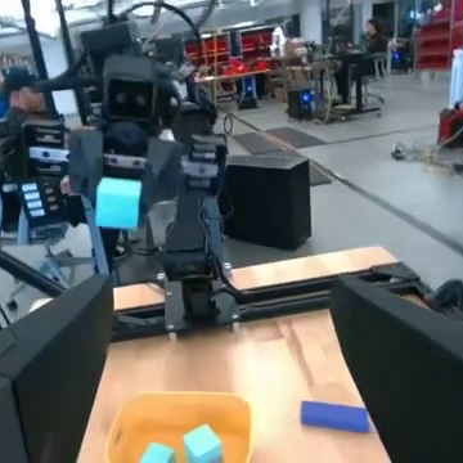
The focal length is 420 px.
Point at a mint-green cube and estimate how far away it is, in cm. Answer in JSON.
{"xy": [202, 443], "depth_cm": 41.7}
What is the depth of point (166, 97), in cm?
38.0
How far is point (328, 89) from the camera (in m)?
5.592
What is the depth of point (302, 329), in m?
0.656
